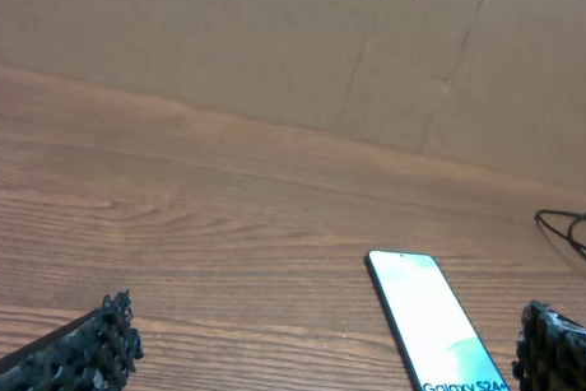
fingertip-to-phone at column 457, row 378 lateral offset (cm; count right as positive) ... 9
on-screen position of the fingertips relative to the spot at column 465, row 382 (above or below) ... above
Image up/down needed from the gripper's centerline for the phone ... down
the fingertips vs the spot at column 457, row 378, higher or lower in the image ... higher
